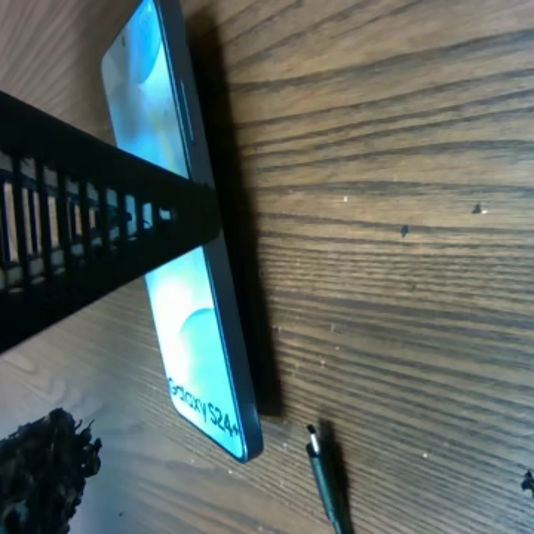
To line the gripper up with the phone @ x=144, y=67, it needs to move 6.0 cm left.
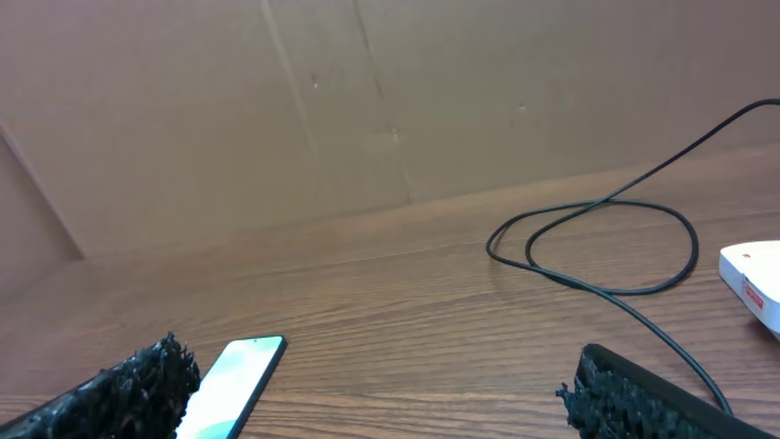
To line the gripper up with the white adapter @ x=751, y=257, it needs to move 27.7 cm right.
